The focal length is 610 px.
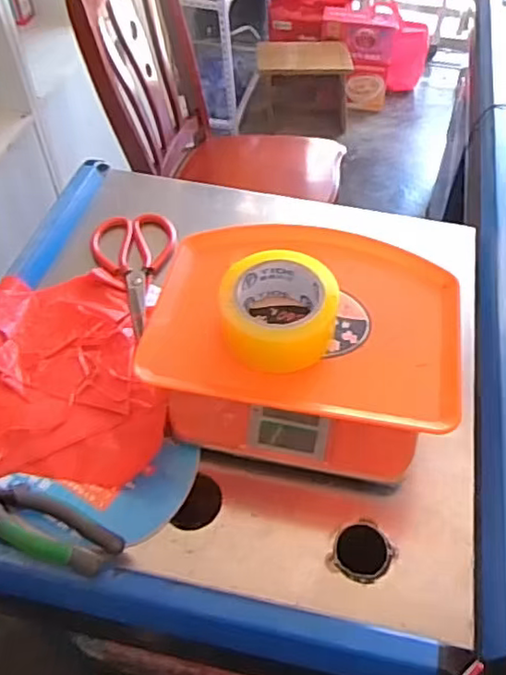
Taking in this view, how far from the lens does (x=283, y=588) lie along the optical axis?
569 mm

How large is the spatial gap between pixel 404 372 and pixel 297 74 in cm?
202.0

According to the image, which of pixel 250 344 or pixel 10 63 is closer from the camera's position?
pixel 250 344

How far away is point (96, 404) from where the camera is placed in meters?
0.677

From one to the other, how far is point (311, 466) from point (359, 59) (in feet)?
7.212

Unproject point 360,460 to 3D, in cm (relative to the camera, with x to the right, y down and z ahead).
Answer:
(10.4, 11.8, 59.6)

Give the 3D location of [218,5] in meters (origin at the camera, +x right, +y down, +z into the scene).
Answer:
(-0.113, -1.090, 1.976)

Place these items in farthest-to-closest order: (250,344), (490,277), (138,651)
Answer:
(138,651), (490,277), (250,344)

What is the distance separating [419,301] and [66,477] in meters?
0.403

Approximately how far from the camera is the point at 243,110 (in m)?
2.484

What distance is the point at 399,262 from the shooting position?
65.8cm

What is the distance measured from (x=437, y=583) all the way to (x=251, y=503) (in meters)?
0.188

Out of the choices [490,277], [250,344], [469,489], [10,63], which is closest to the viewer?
[250,344]

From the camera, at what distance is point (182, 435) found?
2.049 feet

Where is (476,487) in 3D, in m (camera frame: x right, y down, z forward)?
(0.229, 0.153, 0.627)

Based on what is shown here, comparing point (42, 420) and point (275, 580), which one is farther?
point (42, 420)

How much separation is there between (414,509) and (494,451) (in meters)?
0.108

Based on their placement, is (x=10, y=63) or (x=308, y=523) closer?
(x=308, y=523)

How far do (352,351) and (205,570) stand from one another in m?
0.245

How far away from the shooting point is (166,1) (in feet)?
4.667

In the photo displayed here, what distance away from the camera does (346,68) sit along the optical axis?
7.398ft

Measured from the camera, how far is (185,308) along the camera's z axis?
627mm

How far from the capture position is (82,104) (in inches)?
60.26
